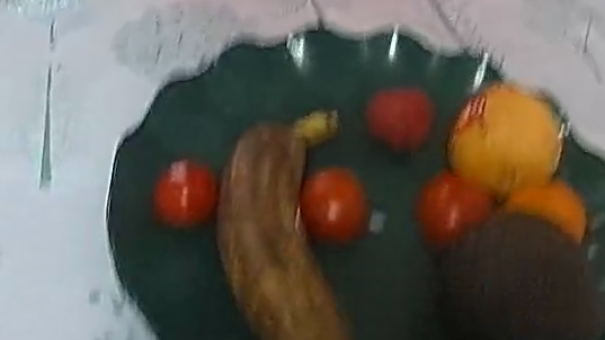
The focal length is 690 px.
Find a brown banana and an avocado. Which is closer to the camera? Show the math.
Brown banana: pixel (285, 268), depth ≈ 25.8 cm
Avocado: pixel (522, 285), depth ≈ 23.2 cm
Comparison: 23.2 < 25.8
Closer to the camera: avocado
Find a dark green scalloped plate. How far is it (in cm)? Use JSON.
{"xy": [161, 223], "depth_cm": 29.7}
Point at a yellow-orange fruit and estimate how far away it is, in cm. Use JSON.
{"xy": [505, 139], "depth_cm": 29.0}
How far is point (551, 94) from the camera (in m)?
0.38
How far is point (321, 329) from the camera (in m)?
0.25
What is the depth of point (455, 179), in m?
0.29
